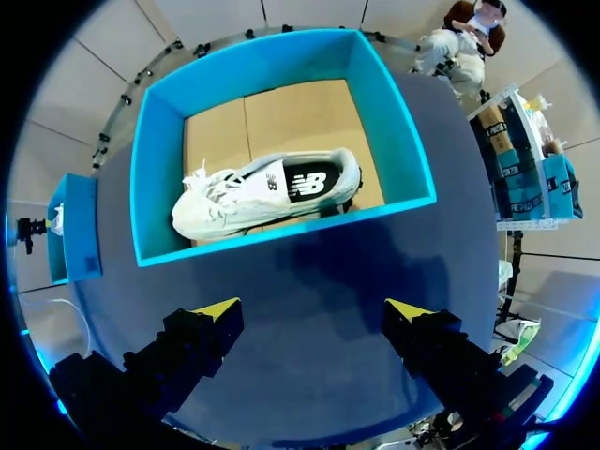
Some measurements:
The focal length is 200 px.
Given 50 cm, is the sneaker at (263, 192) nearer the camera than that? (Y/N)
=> Y.
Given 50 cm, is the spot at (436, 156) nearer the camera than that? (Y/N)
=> Y.
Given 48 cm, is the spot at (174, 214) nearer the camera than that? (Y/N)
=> Y.
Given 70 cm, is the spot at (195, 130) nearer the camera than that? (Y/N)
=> Y.
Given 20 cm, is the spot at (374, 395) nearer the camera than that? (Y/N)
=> N.
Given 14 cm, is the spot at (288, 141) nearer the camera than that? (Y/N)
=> N.
